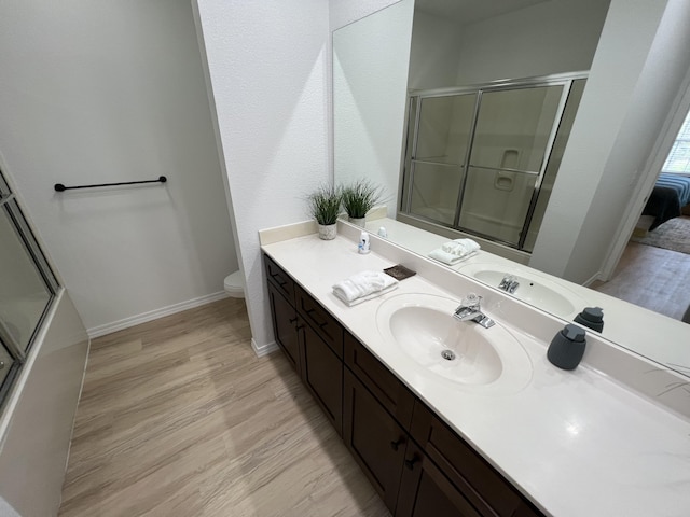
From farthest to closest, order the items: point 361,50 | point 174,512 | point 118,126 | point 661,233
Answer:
point 118,126 > point 361,50 > point 174,512 > point 661,233

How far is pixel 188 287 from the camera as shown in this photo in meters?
2.40

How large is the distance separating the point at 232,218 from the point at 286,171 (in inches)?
16.0

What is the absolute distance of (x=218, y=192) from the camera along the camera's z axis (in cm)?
227

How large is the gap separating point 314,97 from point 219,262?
1618 mm

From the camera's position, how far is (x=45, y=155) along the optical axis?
5.43 ft

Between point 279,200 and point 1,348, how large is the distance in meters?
1.39

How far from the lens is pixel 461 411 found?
27.0 inches

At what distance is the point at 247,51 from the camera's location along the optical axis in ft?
4.28

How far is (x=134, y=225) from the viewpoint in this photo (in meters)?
2.04

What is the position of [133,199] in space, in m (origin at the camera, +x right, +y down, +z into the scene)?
(-1.50, -0.42, 1.98)

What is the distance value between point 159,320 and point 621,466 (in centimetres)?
273

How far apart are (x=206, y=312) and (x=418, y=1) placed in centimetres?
249

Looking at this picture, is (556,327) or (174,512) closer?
(556,327)

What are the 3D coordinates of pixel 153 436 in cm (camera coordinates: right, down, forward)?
(-99, 92, 145)

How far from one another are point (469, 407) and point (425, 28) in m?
1.44

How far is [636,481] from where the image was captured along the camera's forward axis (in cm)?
56

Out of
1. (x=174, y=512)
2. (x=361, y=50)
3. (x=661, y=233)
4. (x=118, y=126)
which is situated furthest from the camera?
(x=118, y=126)

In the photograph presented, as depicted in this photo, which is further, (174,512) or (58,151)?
(58,151)

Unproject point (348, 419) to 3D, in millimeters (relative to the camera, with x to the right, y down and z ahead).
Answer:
(16, 693, 1201)

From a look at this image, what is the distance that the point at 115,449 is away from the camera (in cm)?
139

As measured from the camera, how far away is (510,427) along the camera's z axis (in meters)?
0.65
